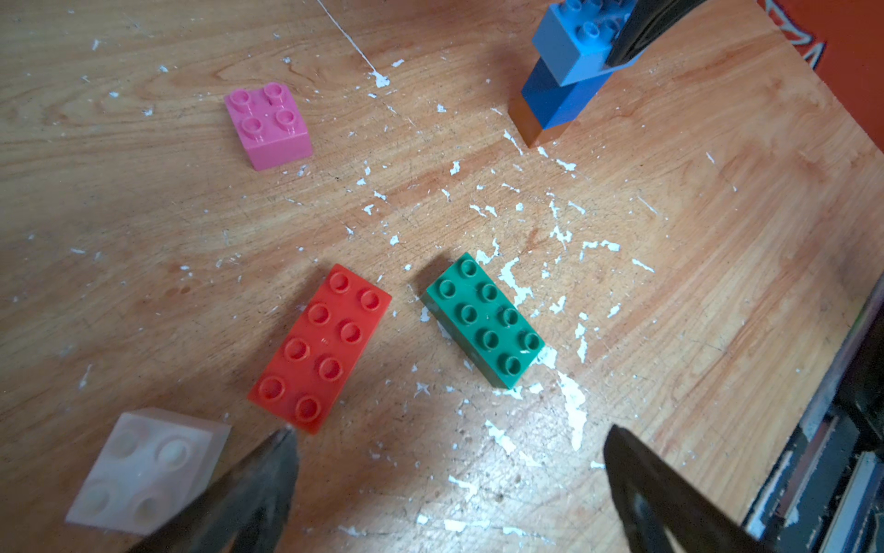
**Question:** If I'm looking through this camera, how far away is the white square @ column 143, row 472 (m)? Round it. Just the number.
**Answer:** 0.11

**Question:** How far from the tips of my gripper is the pink square @ column 268, row 124 (m)? Round it. Just the number.
**Answer:** 0.16

**Question:** Could you tell me the side and height adjustment to line the gripper up with the white square @ column 143, row 472 (m)? Round it. Just the number. Use signs: + is left and up.
**Answer:** (0.11, -0.02)

